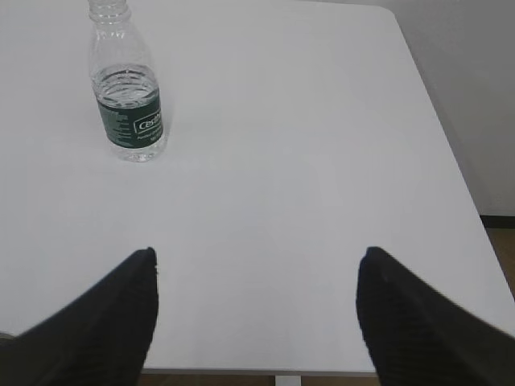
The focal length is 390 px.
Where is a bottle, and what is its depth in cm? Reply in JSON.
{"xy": [125, 88], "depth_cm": 36.4}
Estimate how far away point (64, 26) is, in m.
0.575
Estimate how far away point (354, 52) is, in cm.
60.6
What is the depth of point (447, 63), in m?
0.807
